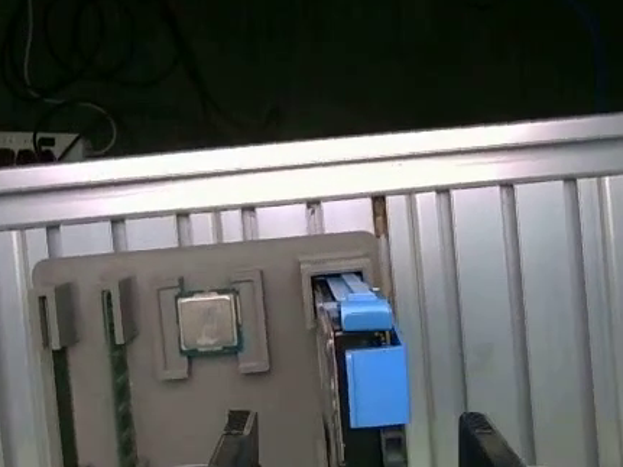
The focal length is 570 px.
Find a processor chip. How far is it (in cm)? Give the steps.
Pixel: (208, 315)
Opposite edges: (206, 292), (211, 354)
Size in pixels = sqrt((211 - 206)**2 + (354 - 292)**2) = 62 px
True size ~ 3.6 cm
Distance = focal length * true size / size in pixels = 570 * 3.6 / 62 = 33.1 cm
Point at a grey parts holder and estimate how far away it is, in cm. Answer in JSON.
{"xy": [172, 399], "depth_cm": 33.9}
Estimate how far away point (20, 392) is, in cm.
34.5
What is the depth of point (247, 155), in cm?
34.7
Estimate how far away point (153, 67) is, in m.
1.167
